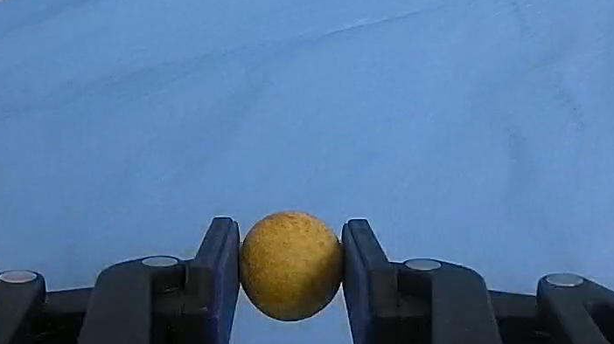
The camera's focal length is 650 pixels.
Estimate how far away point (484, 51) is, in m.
0.398
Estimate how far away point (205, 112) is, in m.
0.377
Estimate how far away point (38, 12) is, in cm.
42.4
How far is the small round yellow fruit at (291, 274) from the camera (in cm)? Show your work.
Actual size ~ 2.3 cm
Edges: (291, 212), (291, 320)
Size in the image = 320 - 212 = 108 px
Depth = focal length * actual size / size in the image = 650 * 2.3 / 108 = 13.8 cm
